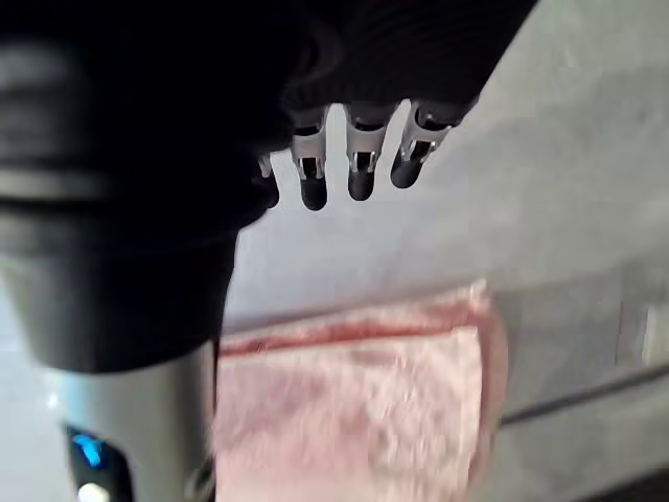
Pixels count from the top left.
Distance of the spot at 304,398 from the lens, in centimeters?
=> 35.0 centimeters.
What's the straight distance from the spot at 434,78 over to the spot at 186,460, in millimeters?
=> 102 millimeters.
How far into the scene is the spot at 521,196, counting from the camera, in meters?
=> 0.328 meters.
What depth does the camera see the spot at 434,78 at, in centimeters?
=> 7.8 centimeters.
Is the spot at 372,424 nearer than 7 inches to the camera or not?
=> No.
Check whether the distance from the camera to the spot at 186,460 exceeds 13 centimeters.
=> No.
